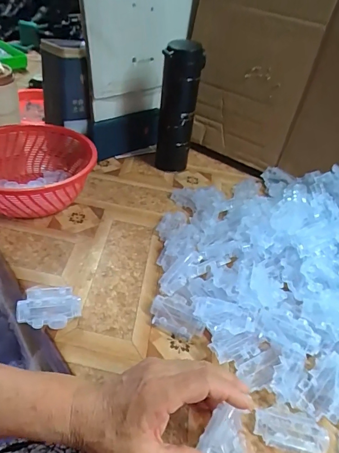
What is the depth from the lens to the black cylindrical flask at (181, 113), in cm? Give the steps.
Opposite edges: (185, 39), (176, 171)
Physical size across the line of sight ≈ 24.1 cm
Size in the image = √((185 - 176)² + (171 - 39)²) = 132 px
Focal length ≈ 350 px
Distance = focal length × physical size / size in the image = 350 × 24.1 / 132 = 63.9 cm
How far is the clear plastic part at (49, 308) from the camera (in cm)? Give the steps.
Opposite edges: (16, 307), (81, 308)
Physical size across the line of sight ≈ 7.6 cm
Size in the image = √((81 - 16)² + (308 - 307)²) = 65 px
Distance = focal length × physical size / size in the image = 350 × 7.6 / 65 = 40.9 cm
